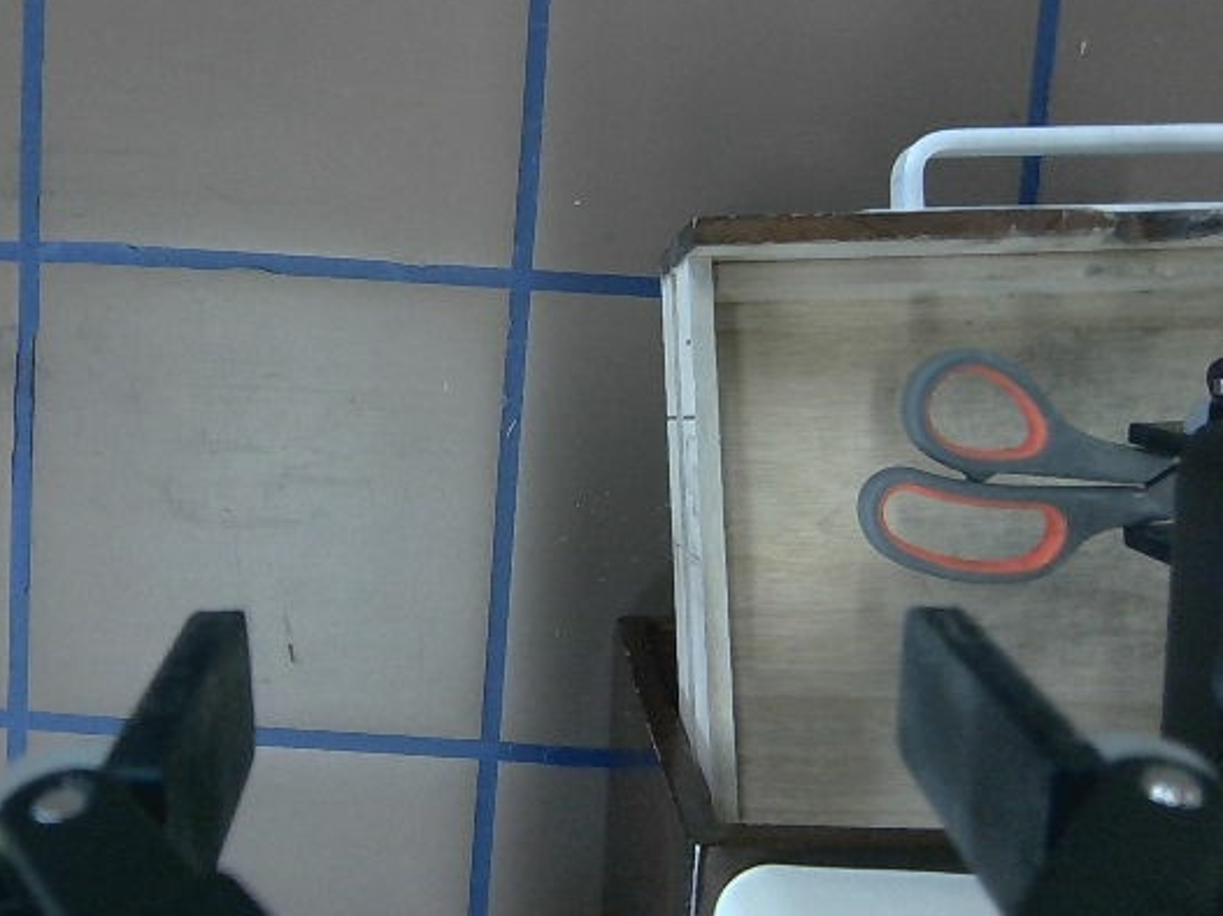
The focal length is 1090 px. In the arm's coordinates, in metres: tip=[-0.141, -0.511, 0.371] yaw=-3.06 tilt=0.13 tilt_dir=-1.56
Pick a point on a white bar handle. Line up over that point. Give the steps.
White bar handle: pixel (1028, 147)
Spot straight below the gripper: (532, 377)
Offset right in the picture ~ 0.177 m
Offset up in the picture ~ 0.094 m
Picture right, in the arm's axes = (cos(yaw), sin(yaw)) = (cos(-3.06), sin(-3.06)) = (-0.997, -0.082)
Picture up, in the arm's axes = (-sin(yaw), cos(yaw)) = (0.082, -0.997)
Move = offset right * picture right + offset up * picture up = 0.177 * (-0.997, -0.082) + 0.094 * (0.082, -0.997) = (-0.169, -0.108) m
New position = tip + move = (-0.141, -0.511) + (-0.169, -0.108) = (-0.310, -0.619) m
Distance to move = sqrt((-0.169)**2 + (-0.108)**2) = 0.201 m
Lined up before the move (within 0.02 m)? 0.201 >= 0.02, so no
